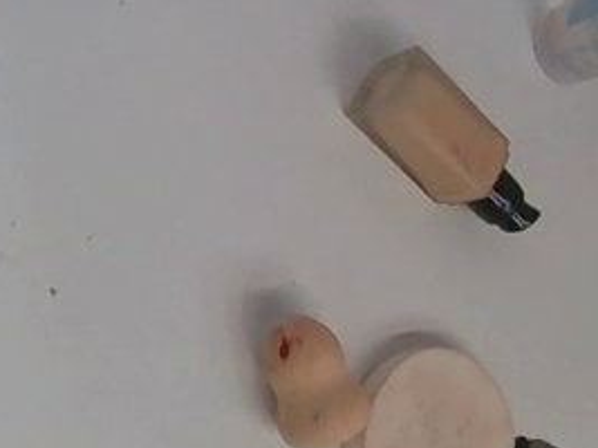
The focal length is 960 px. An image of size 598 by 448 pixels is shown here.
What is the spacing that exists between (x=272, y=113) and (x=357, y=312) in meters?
0.094

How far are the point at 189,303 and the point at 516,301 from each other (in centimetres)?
17.8

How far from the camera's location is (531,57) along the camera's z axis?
1.660ft

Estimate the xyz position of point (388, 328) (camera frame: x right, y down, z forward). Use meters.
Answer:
(0.040, 0.048, 0.434)

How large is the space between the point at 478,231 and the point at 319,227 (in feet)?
0.299

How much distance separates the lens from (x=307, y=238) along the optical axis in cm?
41.7

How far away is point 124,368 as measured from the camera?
1.192 ft

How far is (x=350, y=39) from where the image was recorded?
17.50 inches

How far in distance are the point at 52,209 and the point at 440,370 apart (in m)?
0.187

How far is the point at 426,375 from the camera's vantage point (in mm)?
428

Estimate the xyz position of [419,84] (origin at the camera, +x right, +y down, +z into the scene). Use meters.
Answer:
(0.050, -0.058, 0.423)

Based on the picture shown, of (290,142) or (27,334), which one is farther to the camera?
(290,142)

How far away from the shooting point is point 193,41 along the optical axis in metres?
0.400

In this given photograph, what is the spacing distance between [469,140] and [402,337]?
91 mm

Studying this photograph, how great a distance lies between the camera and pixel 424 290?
448mm

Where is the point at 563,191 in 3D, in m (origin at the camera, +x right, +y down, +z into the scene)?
(0.133, -0.015, 0.506)

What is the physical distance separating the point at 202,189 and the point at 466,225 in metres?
0.141

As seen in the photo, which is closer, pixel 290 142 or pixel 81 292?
pixel 81 292

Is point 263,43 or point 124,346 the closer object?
point 124,346

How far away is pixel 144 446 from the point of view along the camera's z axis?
363mm

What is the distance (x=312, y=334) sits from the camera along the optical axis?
14.95 inches
